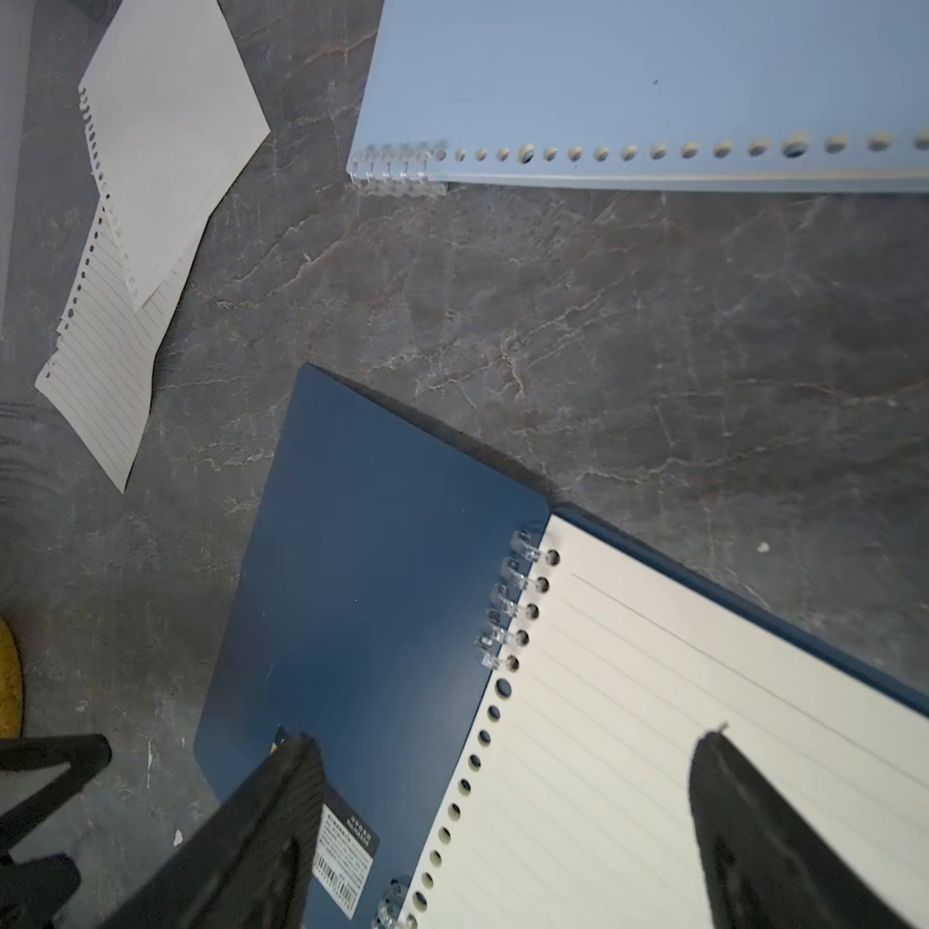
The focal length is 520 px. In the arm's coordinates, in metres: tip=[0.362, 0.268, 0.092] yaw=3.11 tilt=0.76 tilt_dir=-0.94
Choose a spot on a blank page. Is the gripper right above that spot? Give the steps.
Blank page: pixel (560, 840)
Spot straight below the gripper: (633, 663)
Gap right in the image ≈ -0.027 m
Gap up in the image ≈ -0.057 m
Image right, in the arm's axes = (cos(yaw), sin(yaw)) = (cos(3.11), sin(3.11)) = (-1.000, 0.032)
Image up, in the arm's axes = (-sin(yaw), cos(yaw)) = (-0.032, -1.000)
Move = gap right * image right + gap up * image up = -0.027 * (-1.000, 0.032) + (-0.057) * (-0.032, -1.000) = (0.029, 0.056) m
New position = tip + move = (0.362, 0.268) + (0.029, 0.056) = (0.391, 0.324) m
Distance to move = sqrt(0.029^2 + 0.056^2) = 0.063 m
Lined up (within 0.02 m)? 0.063 >= 0.02, so no
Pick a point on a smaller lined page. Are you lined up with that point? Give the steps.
Smaller lined page: pixel (96, 375)
Spot straight below the gripper: (633, 663)
Gap right in the image ≈ -0.370 m
Gap up in the image ≈ 0.133 m
Image right, in the arm's axes = (cos(yaw), sin(yaw)) = (cos(3.11), sin(3.11)) = (-1.000, 0.032)
Image up, in the arm's axes = (-sin(yaw), cos(yaw)) = (-0.032, -1.000)
Move = gap right * image right + gap up * image up = -0.370 * (-1.000, 0.032) + 0.133 * (-0.032, -1.000) = (0.366, -0.145) m
New position = tip + move = (0.362, 0.268) + (0.366, -0.145) = (0.728, 0.123) m
Distance to move = sqrt(0.366^2 + (-0.145)^2) = 0.394 m
Lined up (within 0.02 m)? 0.394 >= 0.02, so no
